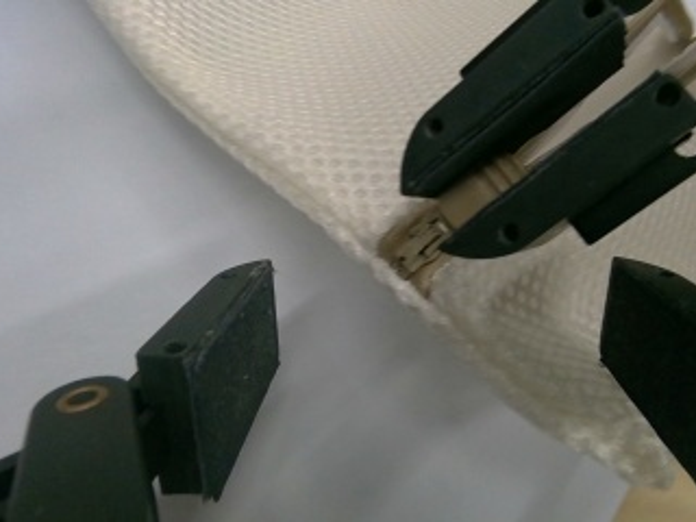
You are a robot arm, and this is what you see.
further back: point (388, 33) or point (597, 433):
point (388, 33)
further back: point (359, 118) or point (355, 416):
point (359, 118)
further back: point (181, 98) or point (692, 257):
point (692, 257)
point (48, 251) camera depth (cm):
12.1
